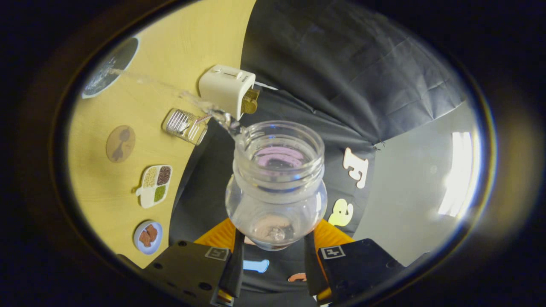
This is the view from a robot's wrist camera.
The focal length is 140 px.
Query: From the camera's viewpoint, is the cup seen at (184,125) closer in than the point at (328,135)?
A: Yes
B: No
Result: A
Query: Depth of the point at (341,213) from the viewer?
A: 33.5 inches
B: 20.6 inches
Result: A
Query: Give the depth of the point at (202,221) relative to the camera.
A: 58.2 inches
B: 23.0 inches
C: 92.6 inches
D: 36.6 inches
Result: B
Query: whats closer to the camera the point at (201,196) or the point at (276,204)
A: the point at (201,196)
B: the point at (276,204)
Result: B
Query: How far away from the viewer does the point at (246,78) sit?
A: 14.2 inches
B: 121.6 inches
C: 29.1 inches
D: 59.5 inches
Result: A
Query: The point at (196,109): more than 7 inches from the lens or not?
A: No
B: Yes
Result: B
